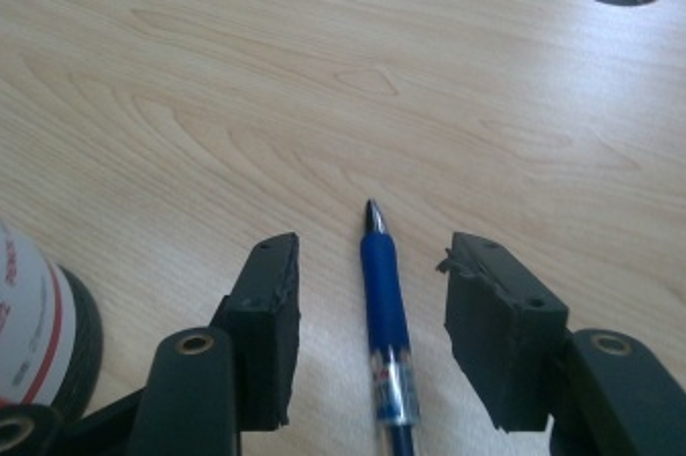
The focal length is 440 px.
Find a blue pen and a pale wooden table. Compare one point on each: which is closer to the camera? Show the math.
Blue pen: at (385, 306), depth: about 13.3 cm
Pale wooden table: at (538, 133), depth: about 18.0 cm
Comparison: 13.3 < 18.0
Closer to the camera: blue pen
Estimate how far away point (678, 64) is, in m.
0.200
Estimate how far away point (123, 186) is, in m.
0.173
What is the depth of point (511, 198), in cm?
16.3
